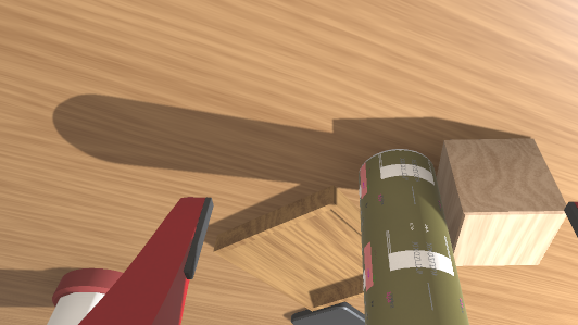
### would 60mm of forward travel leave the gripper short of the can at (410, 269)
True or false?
False

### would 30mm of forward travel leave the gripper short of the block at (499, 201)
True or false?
True

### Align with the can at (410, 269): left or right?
Confirmed: right.

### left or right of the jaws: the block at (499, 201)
right

